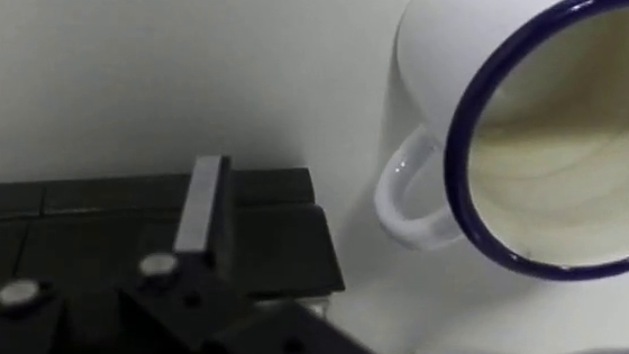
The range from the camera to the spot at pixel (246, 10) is 26 centimetres.
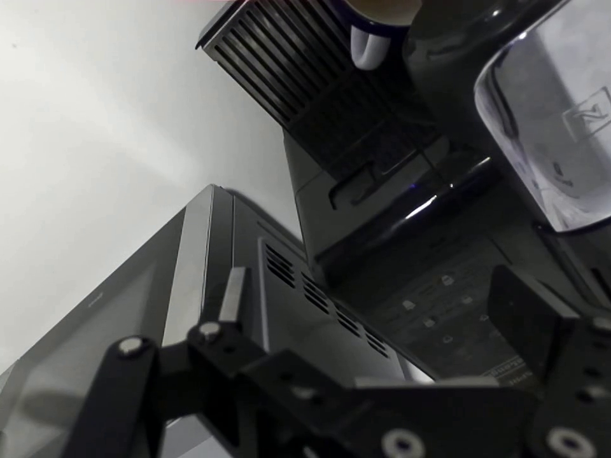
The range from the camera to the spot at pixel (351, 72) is 31 centimetres.
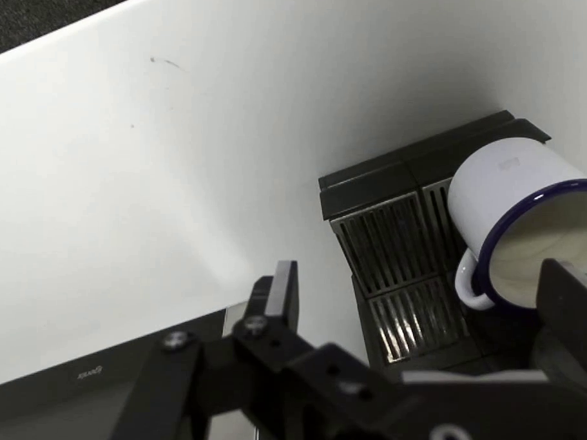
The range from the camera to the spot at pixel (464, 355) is 28 centimetres.
